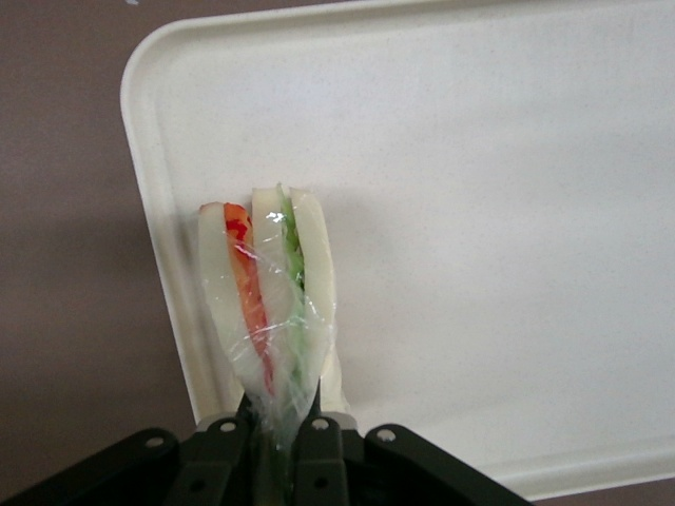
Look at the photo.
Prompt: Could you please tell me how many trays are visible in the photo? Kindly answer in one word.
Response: One

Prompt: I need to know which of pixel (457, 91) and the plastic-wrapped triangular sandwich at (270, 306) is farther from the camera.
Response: pixel (457, 91)

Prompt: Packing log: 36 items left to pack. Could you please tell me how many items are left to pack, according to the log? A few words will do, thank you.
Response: 36 items left

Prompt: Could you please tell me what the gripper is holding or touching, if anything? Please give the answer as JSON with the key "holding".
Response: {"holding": "sandwich in clear plastic wrap"}

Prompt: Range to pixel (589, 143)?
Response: roughly 20.2 cm

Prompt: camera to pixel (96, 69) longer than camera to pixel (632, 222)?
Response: no

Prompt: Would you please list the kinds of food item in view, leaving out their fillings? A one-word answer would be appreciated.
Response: Sandwich

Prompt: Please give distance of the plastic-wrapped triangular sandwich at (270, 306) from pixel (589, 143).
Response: roughly 17.7 cm

